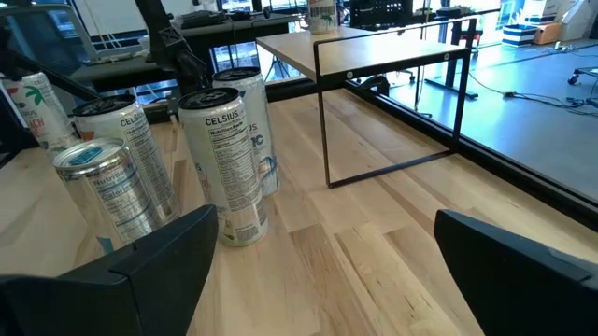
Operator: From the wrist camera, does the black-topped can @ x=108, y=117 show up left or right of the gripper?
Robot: left
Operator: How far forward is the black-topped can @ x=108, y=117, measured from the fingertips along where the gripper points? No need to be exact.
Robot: 0.16 m
